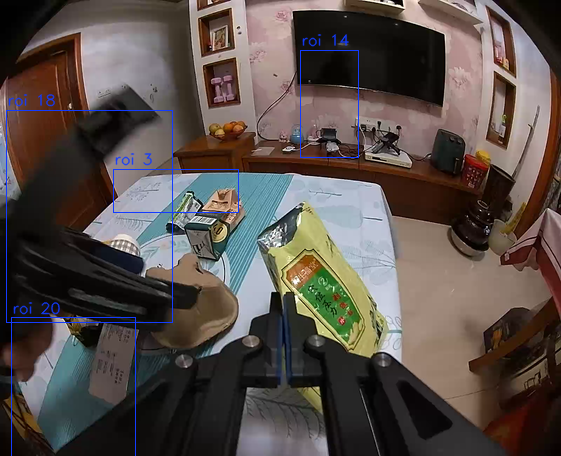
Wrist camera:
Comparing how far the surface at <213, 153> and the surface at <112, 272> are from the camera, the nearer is the surface at <112, 272>.
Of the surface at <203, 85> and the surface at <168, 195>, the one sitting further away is the surface at <203, 85>.
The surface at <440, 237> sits 1.2m from the camera.
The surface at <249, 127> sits 1.5m from the camera.
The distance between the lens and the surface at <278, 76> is 1.2m.
